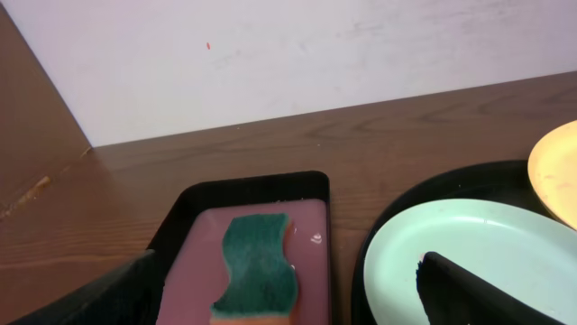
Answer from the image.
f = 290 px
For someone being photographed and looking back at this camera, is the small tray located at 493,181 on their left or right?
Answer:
left
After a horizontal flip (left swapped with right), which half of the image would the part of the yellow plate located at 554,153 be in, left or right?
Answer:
left
